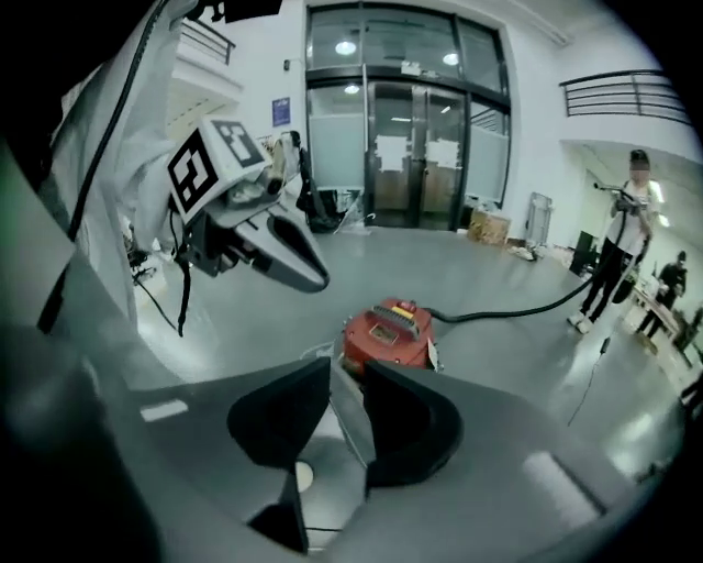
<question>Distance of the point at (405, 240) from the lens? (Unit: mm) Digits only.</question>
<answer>2344</answer>
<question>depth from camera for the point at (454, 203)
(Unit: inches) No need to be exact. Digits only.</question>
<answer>99</answer>
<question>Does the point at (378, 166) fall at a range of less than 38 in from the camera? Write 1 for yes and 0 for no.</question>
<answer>0</answer>
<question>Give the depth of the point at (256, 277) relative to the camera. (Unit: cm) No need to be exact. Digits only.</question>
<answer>160</answer>
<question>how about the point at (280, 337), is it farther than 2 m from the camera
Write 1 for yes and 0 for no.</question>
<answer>0</answer>
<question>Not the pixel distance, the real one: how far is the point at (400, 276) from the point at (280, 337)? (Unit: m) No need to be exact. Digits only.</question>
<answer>1.15</answer>
